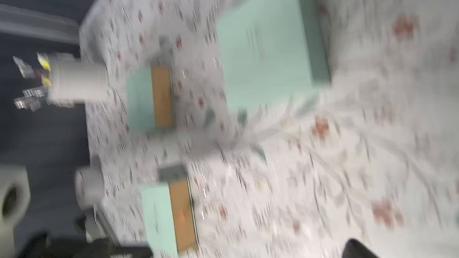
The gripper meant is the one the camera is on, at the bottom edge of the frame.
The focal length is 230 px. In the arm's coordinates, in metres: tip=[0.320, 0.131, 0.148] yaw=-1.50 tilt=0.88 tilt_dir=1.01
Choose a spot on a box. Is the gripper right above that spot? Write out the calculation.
Box: pixel (269, 35)
Going straight down, the gripper lands at: (348, 186)
Offset right in the picture ≈ -0.053 m
Offset up in the picture ≈ 0.121 m
Picture right, in the arm's axes = (cos(yaw), sin(yaw)) = (cos(-1.50), sin(-1.50)) = (0.071, -0.997)
Picture up, in the arm's axes = (-sin(yaw), cos(yaw)) = (0.997, 0.071)
Move = offset right × picture right + offset up × picture up = -0.053 × (0.071, -0.997) + 0.121 × (0.997, 0.071) = (0.117, 0.061) m
New position = tip + move = (0.320, 0.131) + (0.117, 0.061) = (0.437, 0.192) m
Length of the move = √(0.117² + 0.061²) = 0.132 m
Lined up (within 0.02 m)? 0.132 ≥ 0.02, so no
